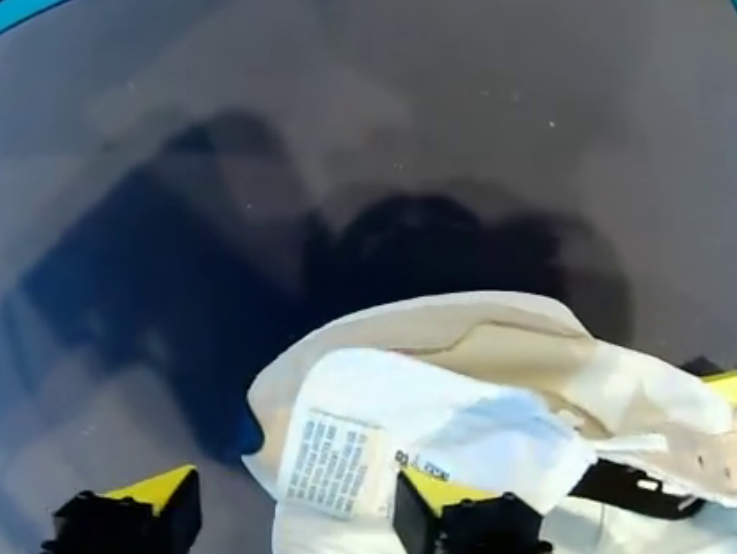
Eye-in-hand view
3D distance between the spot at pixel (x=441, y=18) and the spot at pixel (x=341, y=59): 6.1 cm.
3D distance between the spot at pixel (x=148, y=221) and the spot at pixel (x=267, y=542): 19.4 cm.
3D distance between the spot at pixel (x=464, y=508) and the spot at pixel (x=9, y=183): 31.5 cm.
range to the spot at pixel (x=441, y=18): 16.3 cm.
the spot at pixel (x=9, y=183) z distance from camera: 16.8 cm.
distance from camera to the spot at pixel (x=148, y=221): 16.8 cm.
